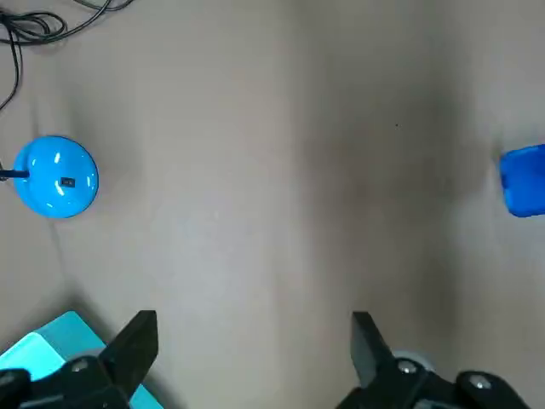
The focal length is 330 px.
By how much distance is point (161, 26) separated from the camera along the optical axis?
54.1cm

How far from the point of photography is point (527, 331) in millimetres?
622

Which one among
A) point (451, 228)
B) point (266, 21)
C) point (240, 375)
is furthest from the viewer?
point (240, 375)

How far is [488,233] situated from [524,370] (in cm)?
28.5

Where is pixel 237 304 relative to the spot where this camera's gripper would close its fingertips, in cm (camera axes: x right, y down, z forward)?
(-6.0, 12.6, 45.5)

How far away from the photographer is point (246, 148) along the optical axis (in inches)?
22.47

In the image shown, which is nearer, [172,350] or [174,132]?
[174,132]

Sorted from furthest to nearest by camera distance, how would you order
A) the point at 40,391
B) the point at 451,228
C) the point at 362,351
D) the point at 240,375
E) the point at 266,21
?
the point at 240,375 → the point at 451,228 → the point at 266,21 → the point at 362,351 → the point at 40,391

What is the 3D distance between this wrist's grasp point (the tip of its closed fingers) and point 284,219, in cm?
43.5

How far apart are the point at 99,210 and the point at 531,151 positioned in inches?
29.45

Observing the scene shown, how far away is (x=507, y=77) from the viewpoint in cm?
55.7

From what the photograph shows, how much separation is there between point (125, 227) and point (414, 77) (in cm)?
56.6

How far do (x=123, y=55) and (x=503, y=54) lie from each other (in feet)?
2.10

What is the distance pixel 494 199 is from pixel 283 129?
0.40 metres

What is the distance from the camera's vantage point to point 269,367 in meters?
0.63

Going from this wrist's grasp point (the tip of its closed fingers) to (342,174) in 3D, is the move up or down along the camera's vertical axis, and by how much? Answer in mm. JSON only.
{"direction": "up", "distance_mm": 112}

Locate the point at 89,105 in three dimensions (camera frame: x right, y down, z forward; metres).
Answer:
(-0.314, -0.177, 0.558)

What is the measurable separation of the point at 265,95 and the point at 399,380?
52.8cm

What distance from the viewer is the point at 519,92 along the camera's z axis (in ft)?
1.84

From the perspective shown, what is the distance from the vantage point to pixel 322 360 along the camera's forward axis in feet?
2.06

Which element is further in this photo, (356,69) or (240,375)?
(240,375)

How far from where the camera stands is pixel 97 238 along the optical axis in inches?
23.29

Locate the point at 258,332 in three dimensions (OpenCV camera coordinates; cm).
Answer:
(-2.9, 23.2, 61.9)

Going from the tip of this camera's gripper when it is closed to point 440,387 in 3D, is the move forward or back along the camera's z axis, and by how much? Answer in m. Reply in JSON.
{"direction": "back", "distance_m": 0.061}

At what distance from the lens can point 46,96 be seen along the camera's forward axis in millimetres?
556

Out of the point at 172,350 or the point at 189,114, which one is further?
the point at 172,350

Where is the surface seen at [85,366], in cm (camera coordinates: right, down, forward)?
(-5.5, 4.6, 9.6)
